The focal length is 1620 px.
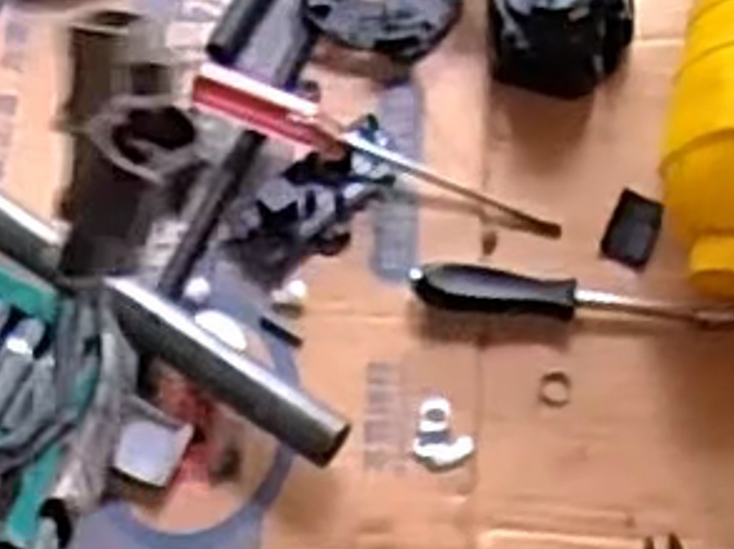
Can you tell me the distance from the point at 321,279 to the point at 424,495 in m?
0.122

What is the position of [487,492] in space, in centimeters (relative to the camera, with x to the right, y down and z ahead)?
(5.7, 10.2, 77.1)

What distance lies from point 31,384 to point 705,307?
32.8 cm

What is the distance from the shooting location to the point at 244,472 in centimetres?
77.6

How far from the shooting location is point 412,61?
2.847 feet

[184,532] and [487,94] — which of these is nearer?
[184,532]

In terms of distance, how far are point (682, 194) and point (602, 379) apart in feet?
0.333

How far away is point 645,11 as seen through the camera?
0.872 metres

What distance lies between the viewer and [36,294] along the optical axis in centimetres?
78.3

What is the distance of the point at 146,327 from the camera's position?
77.2 cm

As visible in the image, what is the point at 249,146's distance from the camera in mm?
845

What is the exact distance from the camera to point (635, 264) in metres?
0.819

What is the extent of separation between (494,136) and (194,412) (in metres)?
0.213

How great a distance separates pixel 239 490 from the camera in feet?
2.538

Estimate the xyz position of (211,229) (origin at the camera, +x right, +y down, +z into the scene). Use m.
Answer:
(-0.079, -0.023, 0.832)

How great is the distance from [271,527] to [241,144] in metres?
0.202

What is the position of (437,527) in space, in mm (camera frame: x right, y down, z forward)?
(33, 117, 764)

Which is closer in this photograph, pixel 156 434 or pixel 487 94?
pixel 156 434

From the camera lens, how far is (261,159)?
2.775 feet

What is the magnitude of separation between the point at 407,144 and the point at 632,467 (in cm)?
20.7
